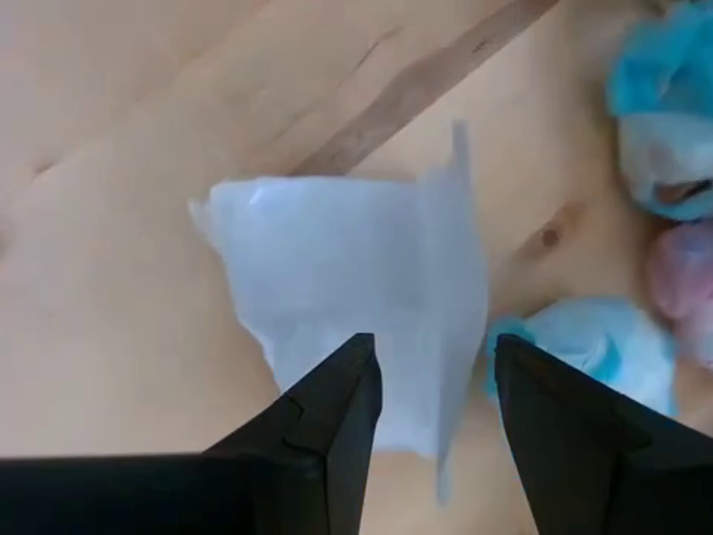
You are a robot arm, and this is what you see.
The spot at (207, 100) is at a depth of 117 mm.
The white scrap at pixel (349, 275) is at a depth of 125 mm.
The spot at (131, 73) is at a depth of 114 mm.
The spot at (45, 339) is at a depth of 117 mm.
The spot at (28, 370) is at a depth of 117 mm.
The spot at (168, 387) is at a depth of 122 mm.
